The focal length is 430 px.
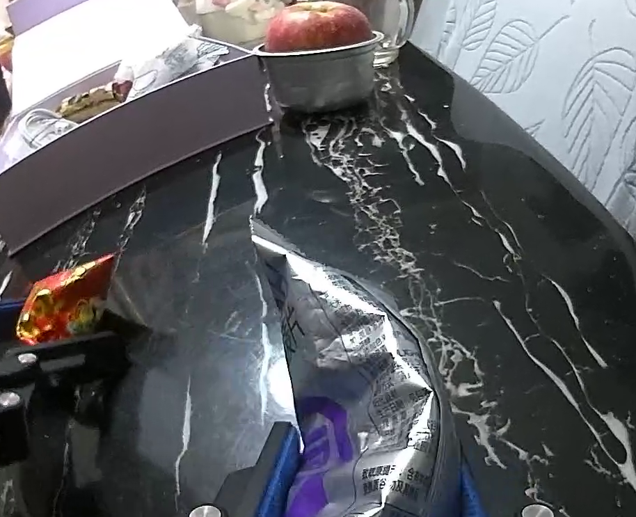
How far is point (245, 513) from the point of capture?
75mm

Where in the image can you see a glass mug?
[374,5]

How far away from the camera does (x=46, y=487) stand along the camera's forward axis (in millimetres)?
124

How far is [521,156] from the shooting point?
0.241 meters

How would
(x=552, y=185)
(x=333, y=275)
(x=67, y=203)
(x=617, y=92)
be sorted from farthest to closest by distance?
1. (x=617, y=92)
2. (x=67, y=203)
3. (x=552, y=185)
4. (x=333, y=275)

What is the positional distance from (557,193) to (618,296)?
0.078 metres

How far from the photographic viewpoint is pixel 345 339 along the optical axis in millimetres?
100

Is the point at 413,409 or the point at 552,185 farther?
the point at 552,185

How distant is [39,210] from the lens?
25.5 centimetres

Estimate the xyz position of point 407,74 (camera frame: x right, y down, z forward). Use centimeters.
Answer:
(7.8, -17.5, 37.1)

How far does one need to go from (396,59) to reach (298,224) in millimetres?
291

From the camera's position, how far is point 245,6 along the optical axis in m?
0.417

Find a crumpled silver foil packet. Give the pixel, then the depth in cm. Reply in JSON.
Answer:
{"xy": [360, 374], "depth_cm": 9.6}

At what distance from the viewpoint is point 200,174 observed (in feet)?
0.900

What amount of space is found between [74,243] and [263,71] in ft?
0.573

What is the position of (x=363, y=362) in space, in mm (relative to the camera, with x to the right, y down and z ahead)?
(10, 24, 96)

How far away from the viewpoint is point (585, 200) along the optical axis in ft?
0.662

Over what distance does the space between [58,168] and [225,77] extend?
0.129 m

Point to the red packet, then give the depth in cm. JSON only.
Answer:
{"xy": [64, 301], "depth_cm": 15.2}
